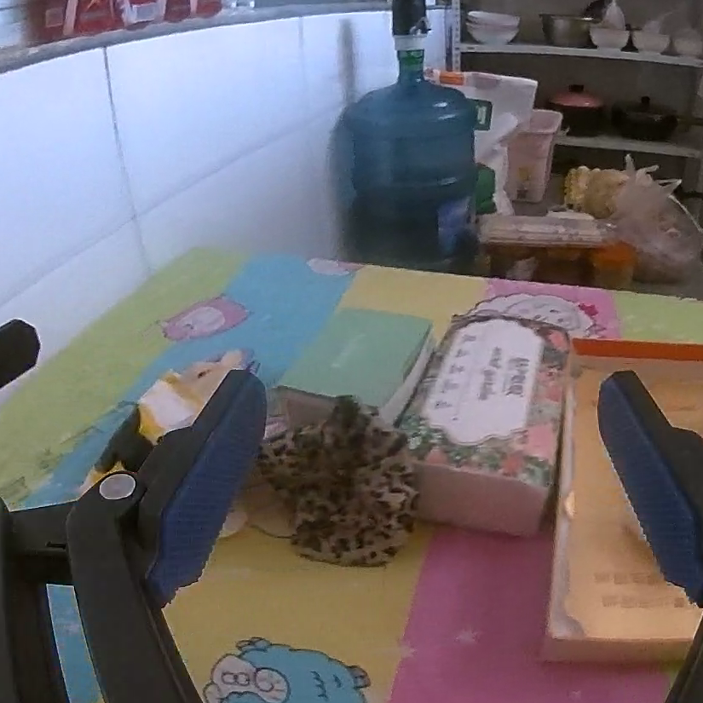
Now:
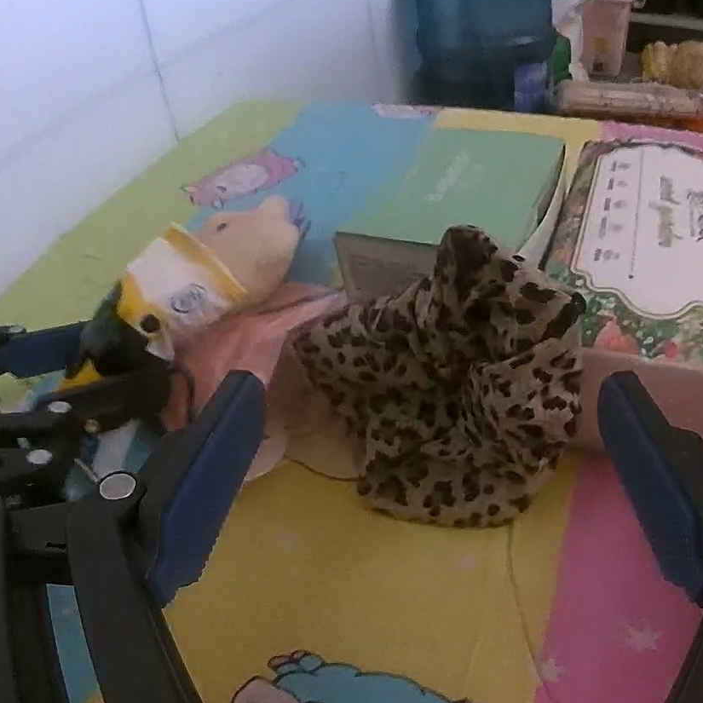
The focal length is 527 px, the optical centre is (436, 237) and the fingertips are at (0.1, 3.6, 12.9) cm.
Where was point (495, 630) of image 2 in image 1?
[374, 625]
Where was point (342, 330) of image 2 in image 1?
[281, 445]
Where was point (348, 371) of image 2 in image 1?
[284, 471]
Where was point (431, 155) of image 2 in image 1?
[337, 330]
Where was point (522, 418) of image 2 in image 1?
[376, 497]
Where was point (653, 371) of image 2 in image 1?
[459, 475]
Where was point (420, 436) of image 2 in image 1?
[329, 510]
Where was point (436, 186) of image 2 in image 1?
[338, 356]
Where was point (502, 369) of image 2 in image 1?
[366, 471]
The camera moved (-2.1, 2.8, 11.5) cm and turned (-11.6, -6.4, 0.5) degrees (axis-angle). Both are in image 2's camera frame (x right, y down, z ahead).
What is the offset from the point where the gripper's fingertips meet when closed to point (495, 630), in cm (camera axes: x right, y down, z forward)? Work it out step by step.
In image 1: (374, 625)
Lens distortion: too large to triangulate
Depth ≈ 12.3 cm
Right of the camera ≈ 1.7 cm
Down from the camera ≈ 11.6 cm
From the fingertips = (right, down, depth) - fingertips = (1.7, 11.6, 12.3) - (0.1, 3.6, 12.9) = (1.6, 8.0, -0.6) cm
Between the fingers? no
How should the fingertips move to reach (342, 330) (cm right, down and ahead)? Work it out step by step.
In image 1: (281, 445)
Lens distortion: too large to triangulate
Depth ≈ 16.8 cm
Right of the camera = (x - centre x) · depth / focal length = (342 - 436) · 16.8 / 527 = -3.0 cm
Down from the camera = (y - centre y) · depth / focal length = (330 - 237) · 16.8 / 527 = 3.0 cm
From the fingertips = (right, down, depth) - fingertips = (-3.0, 3.0, 16.8) - (0.1, 3.6, 12.9) = (-3.1, -0.6, 3.9) cm
Between the fingers? no
